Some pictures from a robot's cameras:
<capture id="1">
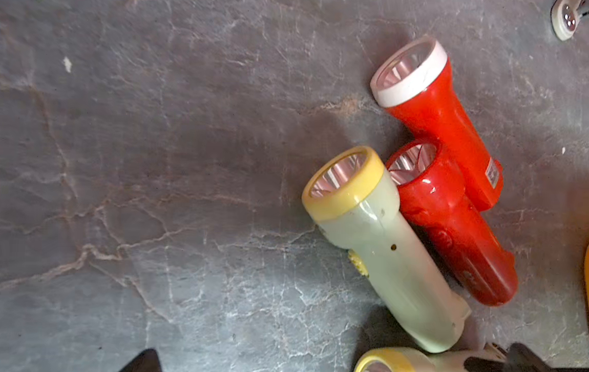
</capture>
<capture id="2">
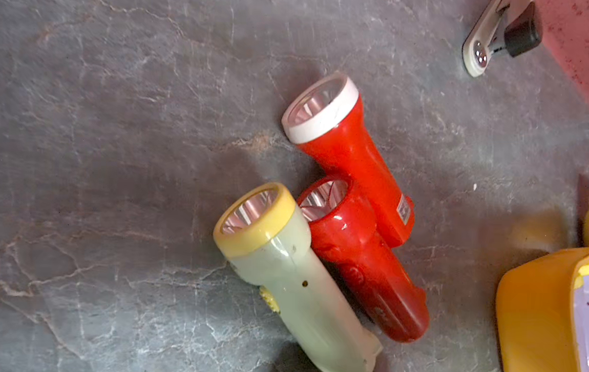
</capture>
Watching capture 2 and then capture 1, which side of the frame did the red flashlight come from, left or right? Left
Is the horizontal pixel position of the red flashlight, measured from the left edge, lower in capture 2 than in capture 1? Yes
